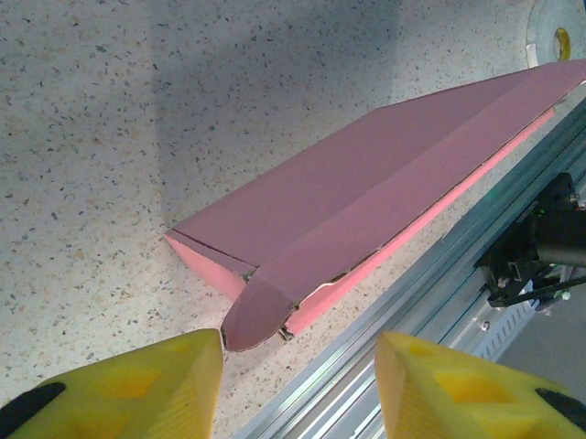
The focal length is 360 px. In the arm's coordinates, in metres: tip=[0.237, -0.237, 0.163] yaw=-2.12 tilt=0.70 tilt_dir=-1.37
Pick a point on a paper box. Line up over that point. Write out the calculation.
Paper box: at (291, 240)
Where the gripper would land: (173, 270)
Error right in the picture ≈ 0.013 m
Error up in the picture ≈ 0.026 m
Picture right, in the arm's axes = (cos(yaw), sin(yaw)) = (cos(-2.12), sin(-2.12)) = (-0.522, -0.853)
Picture up, in the arm's axes = (-sin(yaw), cos(yaw)) = (0.853, -0.522)
Move = error right × picture right + error up × picture up = 0.013 × (-0.522, -0.853) + 0.026 × (0.853, -0.522) = (0.015, -0.025) m
Target = tip + move = (0.237, -0.237) + (0.015, -0.025) = (0.252, -0.262) m
Length of the move = √(0.015² + (-0.025)²) = 0.029 m
Lined up already (within 0.02 m)? 0.029 ≥ 0.02, so no
